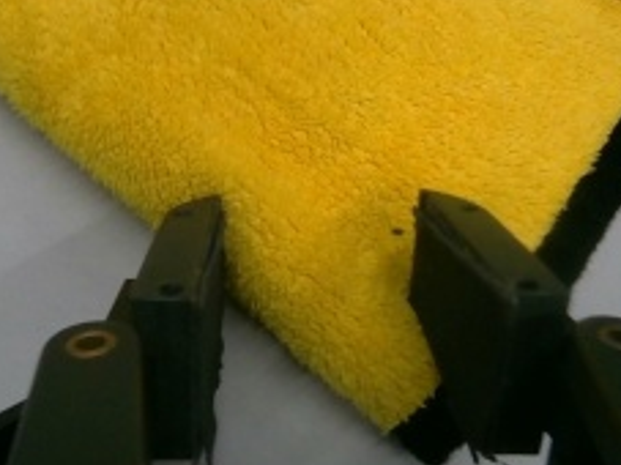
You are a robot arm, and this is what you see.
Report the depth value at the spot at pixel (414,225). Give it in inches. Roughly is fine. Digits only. 4
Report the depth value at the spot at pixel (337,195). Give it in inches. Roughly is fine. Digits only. 4
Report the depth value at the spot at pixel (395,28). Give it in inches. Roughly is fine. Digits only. 5
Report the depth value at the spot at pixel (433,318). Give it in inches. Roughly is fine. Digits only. 3
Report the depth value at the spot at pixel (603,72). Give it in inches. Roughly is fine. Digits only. 5
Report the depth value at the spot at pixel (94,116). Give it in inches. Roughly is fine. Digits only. 4
